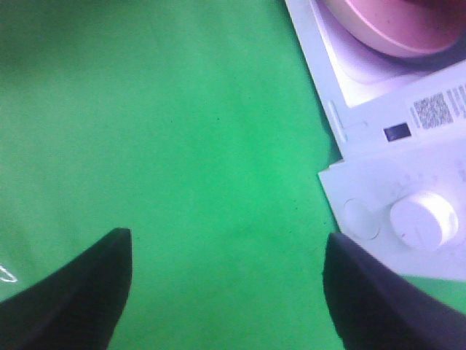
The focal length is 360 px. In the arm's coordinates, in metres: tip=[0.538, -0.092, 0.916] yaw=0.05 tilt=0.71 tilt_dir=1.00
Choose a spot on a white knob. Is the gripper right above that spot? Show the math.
White knob: at (424, 219)
Where the gripper would land: (126, 244)
Error right in the image ~ 0.155 m
Error up in the image ~ 0.016 m
Image right, in the arm's axes = (cos(yaw), sin(yaw)) = (cos(0.05), sin(0.05)) = (0.999, 0.050)
Image up, in the arm's axes = (-sin(yaw), cos(yaw)) = (-0.050, 0.999)
Move = error right * image right + error up * image up = 0.155 * (0.999, 0.050) + 0.016 * (-0.050, 0.999) = (0.154, 0.024) m
Goal = tip + move = (0.538, -0.092) + (0.154, 0.024) = (0.692, -0.068) m
Length of the move = sqrt(0.154**2 + 0.024**2) = 0.156 m
Lined up (within 0.02 m)? 0.156 >= 0.02, so no
